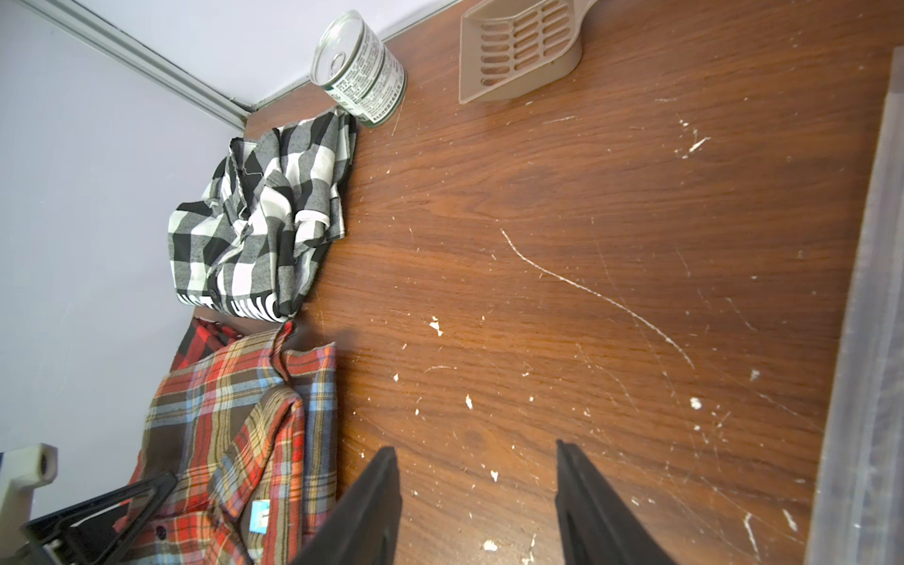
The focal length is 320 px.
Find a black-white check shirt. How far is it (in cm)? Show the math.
Position in the image: (254, 221)
Edges: (246, 317), (269, 130)
Apparent size = √((269 - 246)² + (317 - 130)²) = 188 px
Physical size ≈ 23.0 cm
Distance = focal length · physical size / apparent size = 320 · 23.0 / 188 = 39.1 cm
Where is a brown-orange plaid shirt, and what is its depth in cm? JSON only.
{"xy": [221, 415], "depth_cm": 32.0}
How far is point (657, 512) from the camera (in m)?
0.156
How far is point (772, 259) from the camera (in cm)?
16.4
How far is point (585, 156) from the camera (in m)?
0.235
